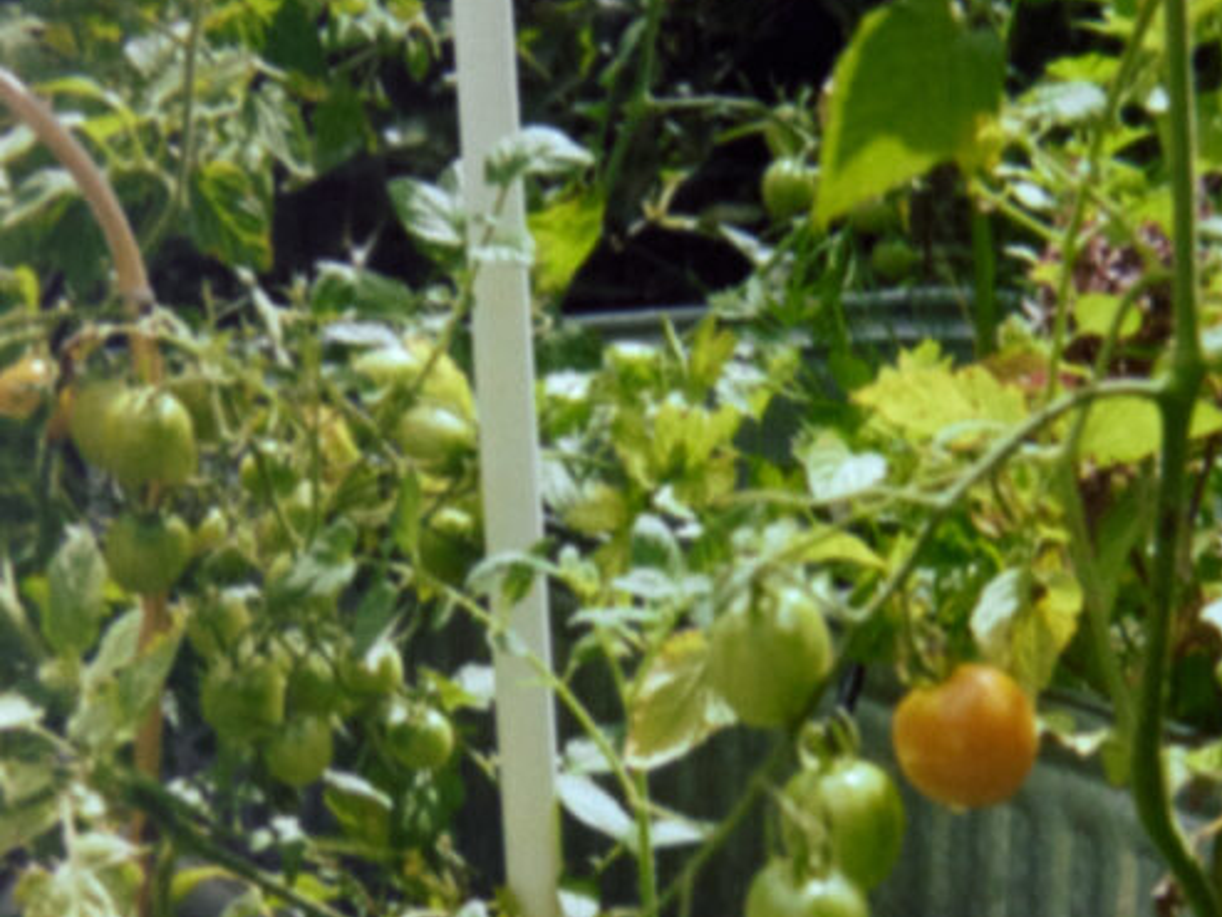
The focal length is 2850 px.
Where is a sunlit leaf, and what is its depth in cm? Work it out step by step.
Position in the image: (908, 100)
Opposite edges: (821, 224), (960, 21)
Size in the image = √((960 − 821)² + (224 − 21)²) = 246 px
Real size ≈ 7.8 cm
Depth = focal length × real size ÷ size in the image = 2850 × 7.8 ÷ 246 = 90.4 cm
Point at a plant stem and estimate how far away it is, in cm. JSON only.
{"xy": [1161, 610], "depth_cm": 95.0}
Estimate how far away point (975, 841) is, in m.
1.232
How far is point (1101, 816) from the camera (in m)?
1.153
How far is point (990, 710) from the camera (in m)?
1.031
